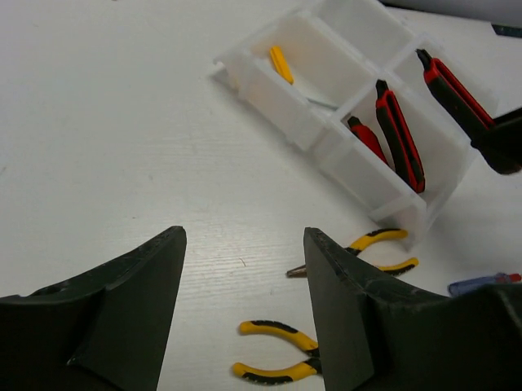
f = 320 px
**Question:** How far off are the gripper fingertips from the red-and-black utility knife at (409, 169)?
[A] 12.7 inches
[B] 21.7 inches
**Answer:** [A]

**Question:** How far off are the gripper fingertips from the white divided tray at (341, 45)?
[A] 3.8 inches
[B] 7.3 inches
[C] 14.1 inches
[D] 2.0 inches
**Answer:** [C]

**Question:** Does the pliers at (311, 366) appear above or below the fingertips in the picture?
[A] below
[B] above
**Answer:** [A]

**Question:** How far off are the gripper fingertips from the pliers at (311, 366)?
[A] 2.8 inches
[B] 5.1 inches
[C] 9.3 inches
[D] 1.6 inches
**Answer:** [C]

